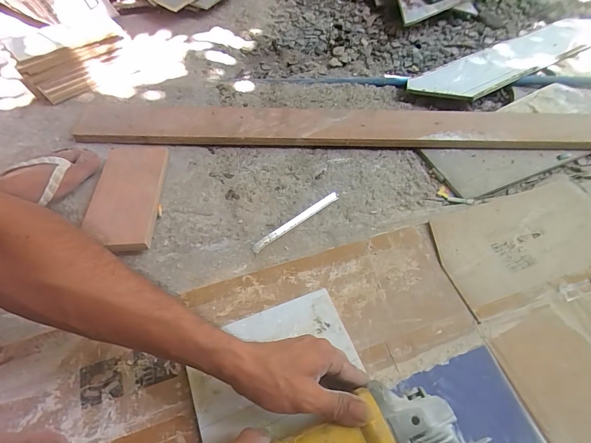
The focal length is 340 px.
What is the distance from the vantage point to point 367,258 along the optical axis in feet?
1.663

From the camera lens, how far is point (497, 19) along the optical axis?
101.1 centimetres

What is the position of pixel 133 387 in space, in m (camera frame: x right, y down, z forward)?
(-0.194, 0.199, 0.404)

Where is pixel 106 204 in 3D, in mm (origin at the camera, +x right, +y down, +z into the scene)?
(-295, -26, 525)

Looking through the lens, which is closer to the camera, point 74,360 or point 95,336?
point 95,336

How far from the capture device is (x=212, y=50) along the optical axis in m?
0.872

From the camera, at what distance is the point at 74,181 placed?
549 mm

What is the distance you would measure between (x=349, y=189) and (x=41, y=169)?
504 mm

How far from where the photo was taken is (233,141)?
65.0 centimetres

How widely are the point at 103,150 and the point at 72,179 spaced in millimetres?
106

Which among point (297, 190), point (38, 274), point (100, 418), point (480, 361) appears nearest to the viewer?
point (38, 274)

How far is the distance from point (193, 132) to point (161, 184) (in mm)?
135

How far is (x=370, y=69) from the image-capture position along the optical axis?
0.872 m

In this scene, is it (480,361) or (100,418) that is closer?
(100,418)

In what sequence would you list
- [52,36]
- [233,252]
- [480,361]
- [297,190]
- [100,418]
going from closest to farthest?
1. [100,418]
2. [480,361]
3. [233,252]
4. [297,190]
5. [52,36]

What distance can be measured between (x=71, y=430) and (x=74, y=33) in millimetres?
887

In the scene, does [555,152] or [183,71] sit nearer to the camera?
[555,152]

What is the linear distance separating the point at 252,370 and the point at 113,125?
1.837 ft

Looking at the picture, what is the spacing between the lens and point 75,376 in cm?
40.8

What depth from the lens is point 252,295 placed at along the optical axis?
0.472m

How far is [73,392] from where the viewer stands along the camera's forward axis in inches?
15.68

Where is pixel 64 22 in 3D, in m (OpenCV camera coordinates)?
(-0.559, -0.481, 0.816)

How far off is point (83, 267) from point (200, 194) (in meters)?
0.320
